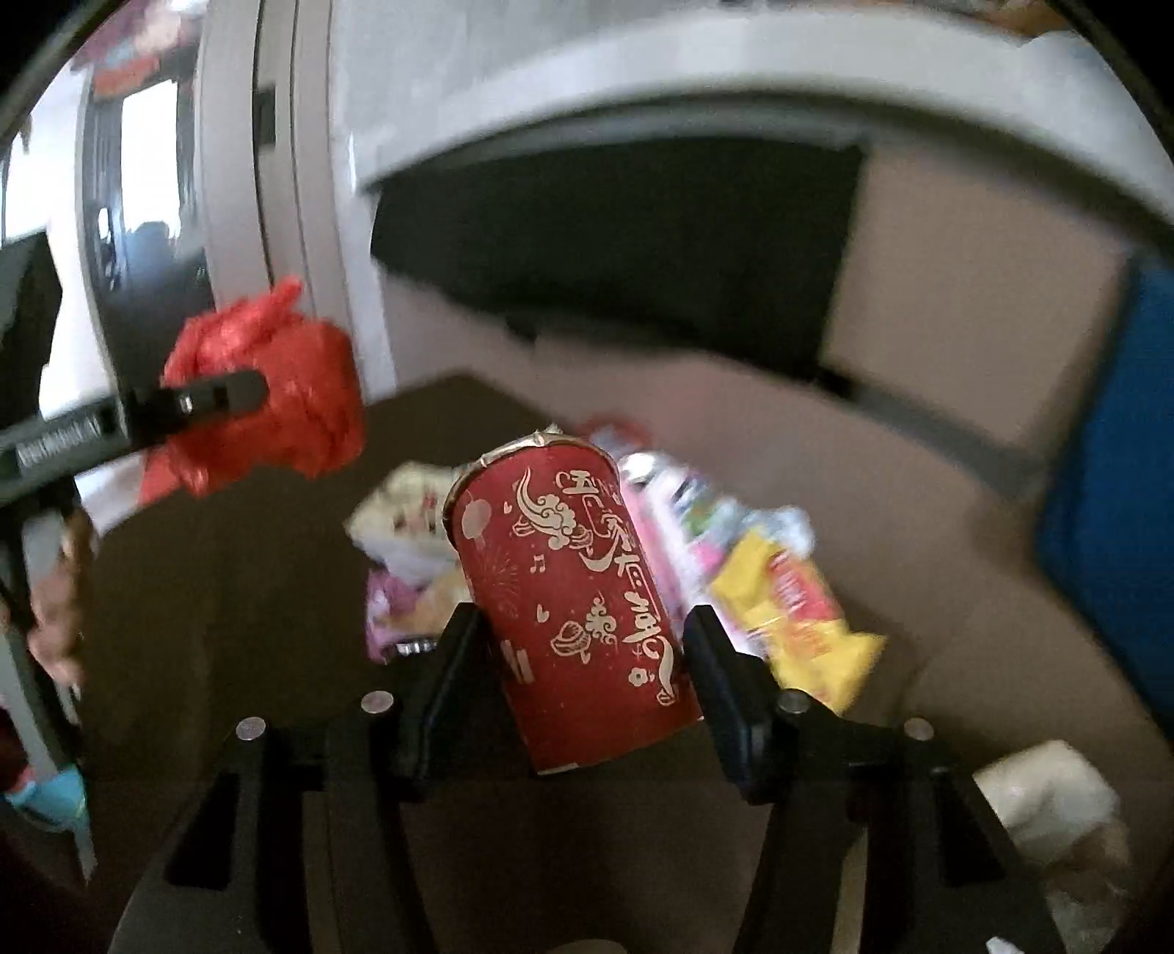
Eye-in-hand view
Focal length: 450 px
Cutting the print down the middle and keeping only the left piece, would you still have most of the yellow snack packet at (792,608)? no
Counting the yellow snack packet at (792,608) and the red paper cup at (572,586), how many lie further left in the image than the red paper cup at (572,586): none or one? none
If the yellow snack packet at (792,608) and the red paper cup at (572,586) were towed in a line straight toward the camera, would the red paper cup at (572,586) be in front? yes
